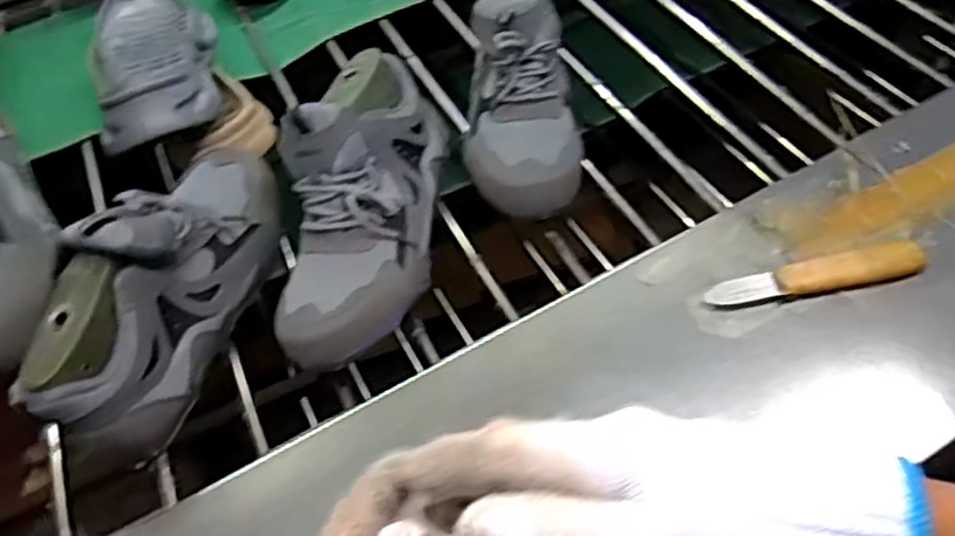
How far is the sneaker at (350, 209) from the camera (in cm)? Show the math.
Opposite edges: (362, 50), (354, 360)
Real span parallel to the image plane ≈ 24.9 cm
Span in the image = √((362 − 354)² + (360 − 50)²) = 310 px
Focal length ≈ 770 px
Depth = focal length × real span ÷ span in the image = 770 × 24.9 ÷ 310 = 61.8 cm
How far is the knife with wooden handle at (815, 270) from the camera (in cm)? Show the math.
Opposite edges: (702, 301), (925, 253)
Real span parallel to the image plane ≈ 16.7 cm
Span in the image = √((925 − 702)² + (301 − 253)²) = 228 px
Depth = focal length × real span ÷ span in the image = 770 × 16.7 ÷ 228 = 56.4 cm
